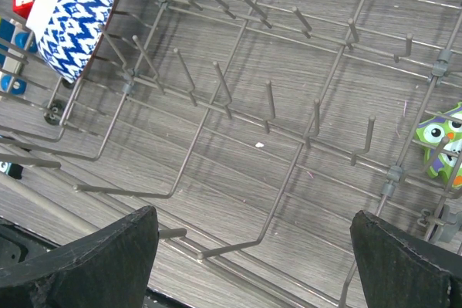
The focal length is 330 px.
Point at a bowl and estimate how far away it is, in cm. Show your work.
Position in the image: (70, 11)
Opposite edges: (31, 8), (100, 38)
Apparent span = √((100 - 31)² + (38 - 8)²) = 75 px
Real span ≈ 7.6 cm
Distance from the camera = focal length × real span / apparent span = 330 × 7.6 / 75 = 33.4 cm
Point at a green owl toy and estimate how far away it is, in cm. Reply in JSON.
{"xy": [438, 126], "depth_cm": 30.2}
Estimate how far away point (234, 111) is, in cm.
37.9
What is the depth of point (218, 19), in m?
0.40
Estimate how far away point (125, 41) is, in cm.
43.8
